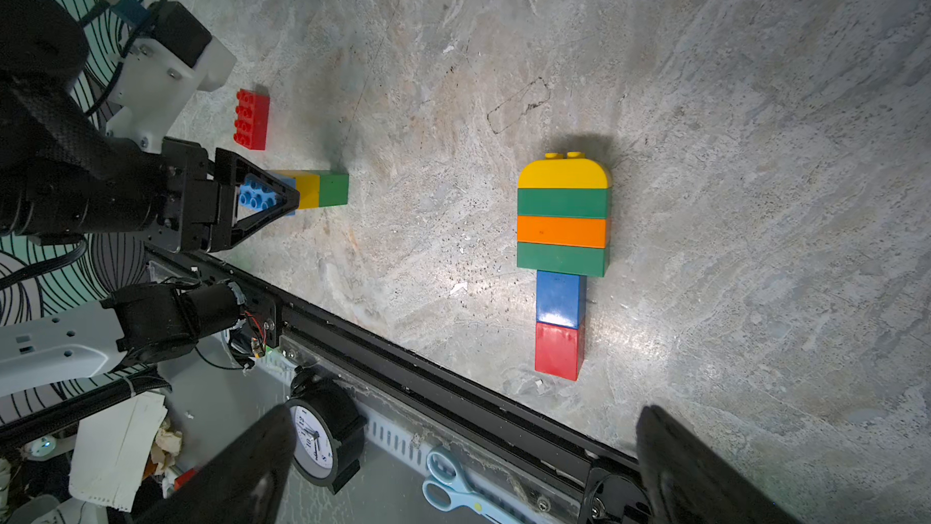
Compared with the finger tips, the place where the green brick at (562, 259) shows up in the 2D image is higher.
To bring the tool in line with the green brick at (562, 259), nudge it right.
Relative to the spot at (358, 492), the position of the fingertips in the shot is higher.
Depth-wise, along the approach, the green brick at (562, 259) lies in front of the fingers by 15.4 centimeters.
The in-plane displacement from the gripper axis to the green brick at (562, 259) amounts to 7.2 centimeters right and 4.1 centimeters down.
